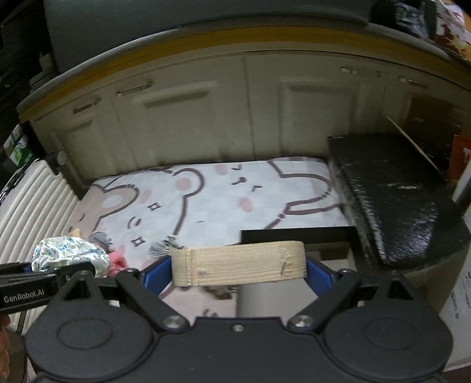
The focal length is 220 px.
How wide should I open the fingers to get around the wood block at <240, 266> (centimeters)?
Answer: Around 2.1 centimeters.
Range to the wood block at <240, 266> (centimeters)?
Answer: Around 10.7 centimeters.
